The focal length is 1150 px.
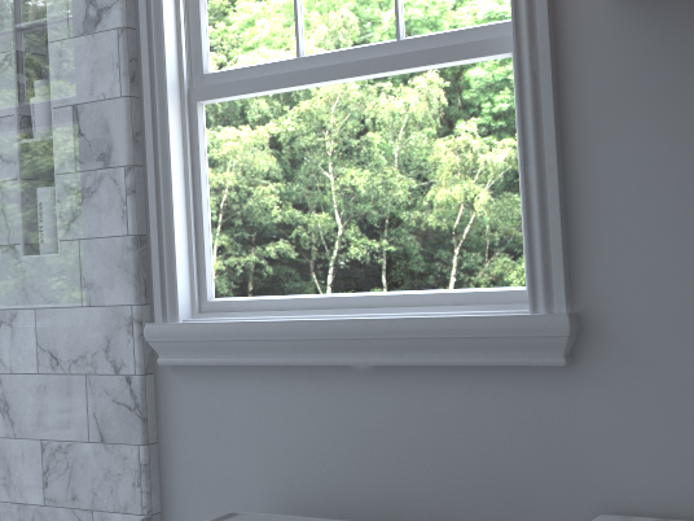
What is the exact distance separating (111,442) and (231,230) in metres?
9.93

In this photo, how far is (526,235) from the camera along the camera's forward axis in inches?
85.3

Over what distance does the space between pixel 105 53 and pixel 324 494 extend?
165 inches

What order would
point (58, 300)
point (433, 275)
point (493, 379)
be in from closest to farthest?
point (493, 379) → point (58, 300) → point (433, 275)

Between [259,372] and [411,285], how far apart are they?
1211 cm

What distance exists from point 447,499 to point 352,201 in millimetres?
12644

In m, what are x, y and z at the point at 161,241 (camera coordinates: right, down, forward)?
(-0.43, -0.04, 2.63)

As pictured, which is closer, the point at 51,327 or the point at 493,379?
the point at 493,379

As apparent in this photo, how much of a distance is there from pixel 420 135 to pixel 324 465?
12640 mm

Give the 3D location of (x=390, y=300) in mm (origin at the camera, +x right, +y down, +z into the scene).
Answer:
(89, 82, 2393)

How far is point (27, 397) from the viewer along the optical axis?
5.05m

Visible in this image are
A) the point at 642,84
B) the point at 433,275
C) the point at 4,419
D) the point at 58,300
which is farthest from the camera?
the point at 433,275

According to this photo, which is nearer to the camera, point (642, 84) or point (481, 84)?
point (642, 84)

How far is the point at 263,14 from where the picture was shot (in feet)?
51.0

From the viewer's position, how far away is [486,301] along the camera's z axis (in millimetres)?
2283

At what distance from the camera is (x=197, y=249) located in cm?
265

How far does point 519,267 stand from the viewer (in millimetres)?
14341

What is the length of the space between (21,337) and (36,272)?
1.13 feet

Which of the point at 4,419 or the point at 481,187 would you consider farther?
the point at 481,187

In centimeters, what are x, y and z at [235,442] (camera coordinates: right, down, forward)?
(-25, 41, 256)

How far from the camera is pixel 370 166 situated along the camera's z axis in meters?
14.9

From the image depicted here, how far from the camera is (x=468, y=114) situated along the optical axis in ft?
48.5

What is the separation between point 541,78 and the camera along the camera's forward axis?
2.14 meters
